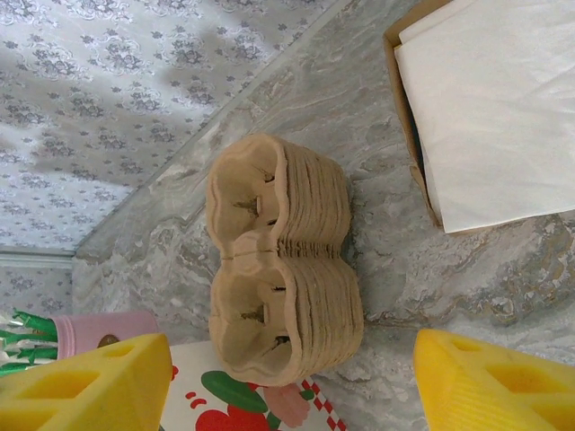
| farther object (the cup carriers at [283, 260] | the point at [190, 359]) | the point at [190, 359] |
| the point at [26, 134] distance from lens | 56cm |
| depth difference (the point at [184, 117] farther than the point at [452, 409]) | 54cm |
| real distance the cup carriers at [283, 260] to the point at [184, 117] | 43cm |
| measured depth of the point at [340, 350] | 30cm |
| straight-line distance the point at [340, 350] to the point at [190, 359] | 14cm |
| more distant of the point at [398, 156] / the point at [466, 277] | the point at [398, 156] |
| Euclidean the point at [452, 409]–the point at [398, 156] | 33cm |
